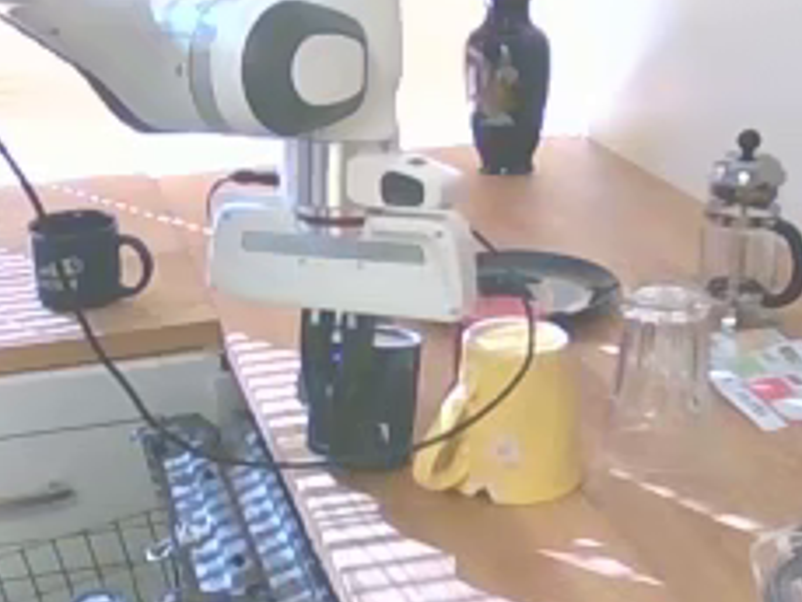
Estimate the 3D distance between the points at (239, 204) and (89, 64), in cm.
16.1
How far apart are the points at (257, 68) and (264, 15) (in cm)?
3.3
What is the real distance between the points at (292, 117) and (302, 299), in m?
0.17
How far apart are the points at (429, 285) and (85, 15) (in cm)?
29.3
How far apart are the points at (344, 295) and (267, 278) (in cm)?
6.2
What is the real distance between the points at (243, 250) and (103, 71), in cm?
17.4
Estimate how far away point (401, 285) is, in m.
0.96
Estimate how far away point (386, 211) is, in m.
0.95
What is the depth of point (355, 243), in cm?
97.5
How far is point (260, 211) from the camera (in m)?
1.00
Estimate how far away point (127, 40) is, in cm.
90.9
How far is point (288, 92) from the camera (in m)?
0.86
